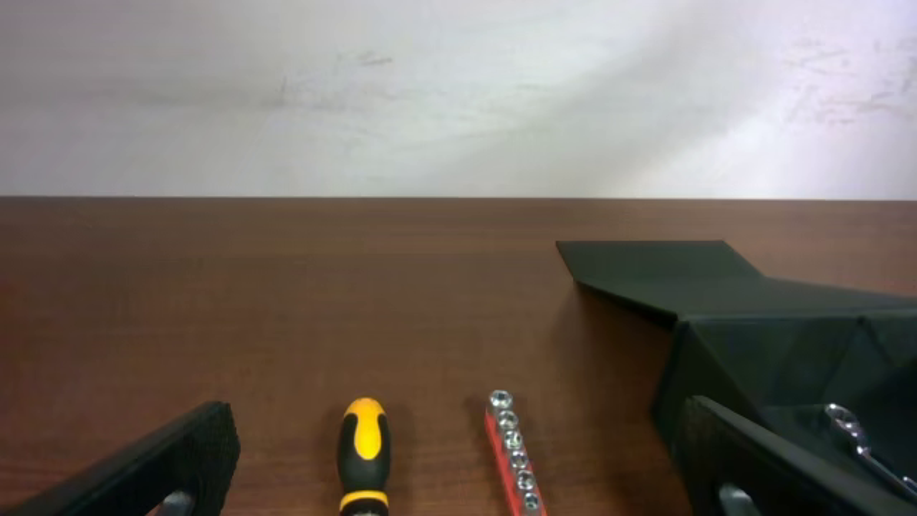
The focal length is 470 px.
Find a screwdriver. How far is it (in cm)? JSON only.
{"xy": [364, 442], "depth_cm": 25.3}
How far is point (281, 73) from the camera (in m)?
0.53
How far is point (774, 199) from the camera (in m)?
0.67
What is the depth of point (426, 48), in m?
0.53
